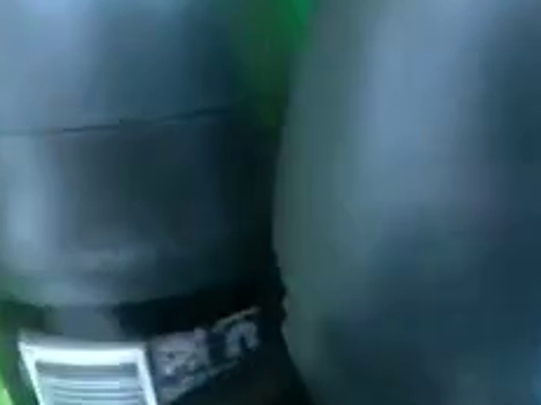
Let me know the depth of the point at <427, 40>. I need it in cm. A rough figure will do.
Estimated at 7 cm.
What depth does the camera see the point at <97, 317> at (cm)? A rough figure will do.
Somewhere near 10 cm.
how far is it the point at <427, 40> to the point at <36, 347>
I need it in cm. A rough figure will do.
6 cm
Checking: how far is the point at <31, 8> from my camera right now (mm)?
Roughly 94 mm.
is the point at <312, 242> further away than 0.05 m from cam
Yep
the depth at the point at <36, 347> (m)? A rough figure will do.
Roughly 0.10 m from the viewpoint.
